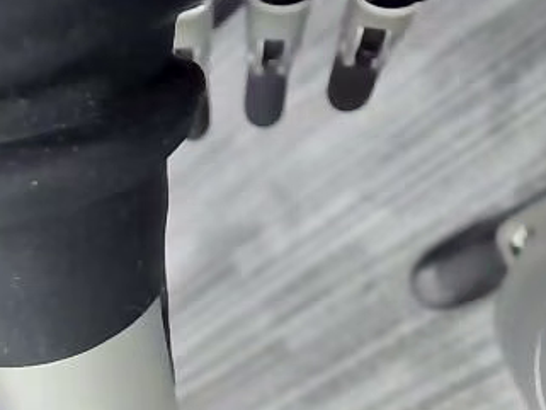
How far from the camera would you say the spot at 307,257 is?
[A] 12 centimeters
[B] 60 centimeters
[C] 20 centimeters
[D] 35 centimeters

[B] 60 centimeters

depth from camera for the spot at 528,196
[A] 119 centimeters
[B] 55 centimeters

[B] 55 centimeters

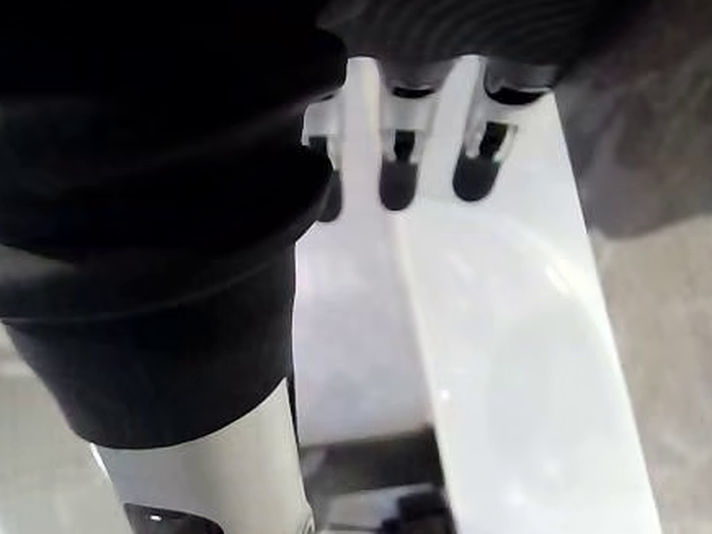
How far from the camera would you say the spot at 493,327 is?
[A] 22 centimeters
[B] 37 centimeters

[B] 37 centimeters

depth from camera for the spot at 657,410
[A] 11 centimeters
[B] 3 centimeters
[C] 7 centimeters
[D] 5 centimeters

[A] 11 centimeters

